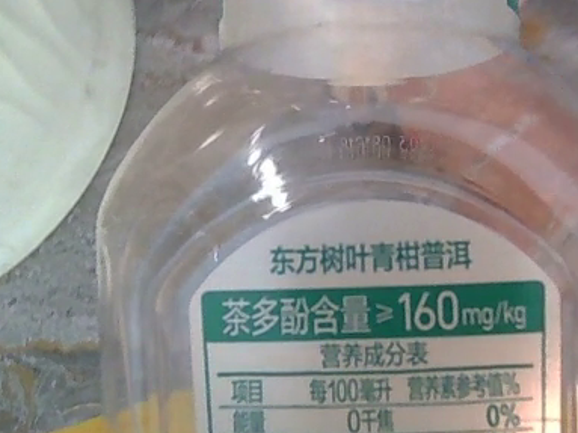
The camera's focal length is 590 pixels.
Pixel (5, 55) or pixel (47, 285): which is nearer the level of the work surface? It's pixel (47, 285).
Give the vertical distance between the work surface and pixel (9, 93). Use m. Its height is 0.064 metres.
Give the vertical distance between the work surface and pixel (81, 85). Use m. It's 0.036 metres up.
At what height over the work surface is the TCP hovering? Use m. The drop is 0.116 metres.
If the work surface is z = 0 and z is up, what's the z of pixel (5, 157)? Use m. It's 0.049 metres up.
